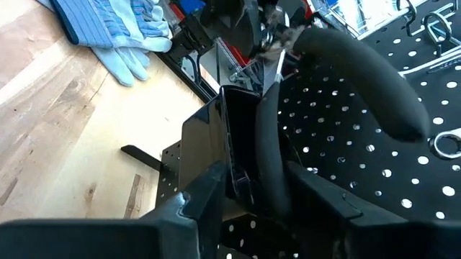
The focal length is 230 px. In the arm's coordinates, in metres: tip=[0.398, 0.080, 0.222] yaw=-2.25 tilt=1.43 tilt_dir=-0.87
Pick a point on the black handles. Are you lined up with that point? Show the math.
Black handles: at (268, 158)
Spot straight below the gripper: (241, 176)
Gap right in the picture: about -0.010 m, after correcting for the viewing angle (in raw pixels, the point is right of the landing spot)
Gap up in the picture: about -0.010 m, after correcting for the viewing angle (in raw pixels, the point is above the landing spot)
Picture right, in the arm's axes = (cos(yaw), sin(yaw)) = (cos(-2.25), sin(-2.25)) = (-0.628, -0.778)
Picture up, in the arm's axes = (-sin(yaw), cos(yaw)) = (0.778, -0.628)
Move = gap right * picture right + gap up * picture up = -0.010 * (-0.628, -0.778) + (-0.010) * (0.778, -0.628) = (-0.002, 0.014) m
Target = tip + move = (0.398, 0.080) + (-0.002, 0.014) = (0.396, 0.094) m
Distance to move = sqrt((-0.002)^2 + 0.014^2) = 0.014 m
Lined up (within 0.02 m)? 0.014 < 0.02, so yes
